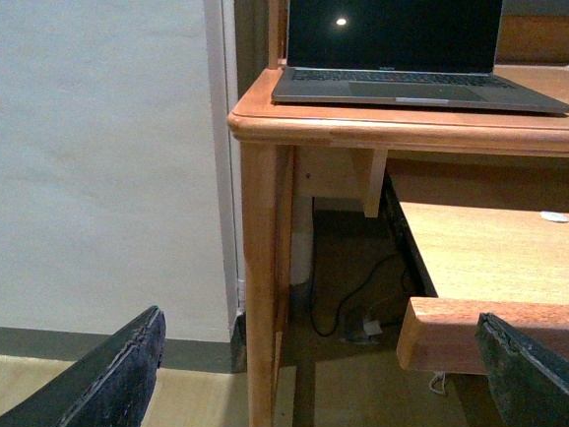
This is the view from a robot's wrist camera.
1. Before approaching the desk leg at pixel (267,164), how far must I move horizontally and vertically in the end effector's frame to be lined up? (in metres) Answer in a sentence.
The alignment correction needed for the desk leg at pixel (267,164) in the tool frame is 0.026 metres left and 0.061 metres down.
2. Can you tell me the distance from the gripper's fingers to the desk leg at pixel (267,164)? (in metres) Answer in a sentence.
From the fingertips, the distance to the desk leg at pixel (267,164) comes to 0.308 metres.
